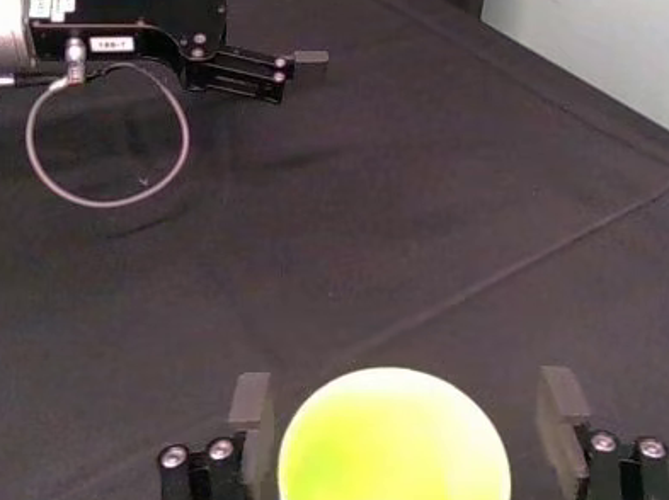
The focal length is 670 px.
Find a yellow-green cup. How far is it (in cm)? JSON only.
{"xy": [387, 448], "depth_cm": 20.9}
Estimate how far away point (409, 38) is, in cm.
60.8
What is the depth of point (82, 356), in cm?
32.1
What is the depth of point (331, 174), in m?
0.443
